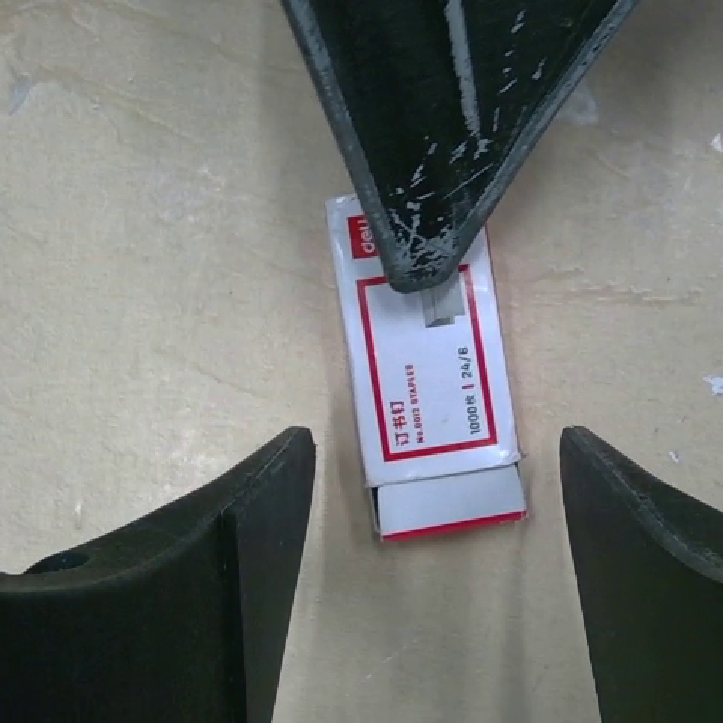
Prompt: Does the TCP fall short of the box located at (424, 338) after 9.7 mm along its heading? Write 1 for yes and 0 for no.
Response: 1

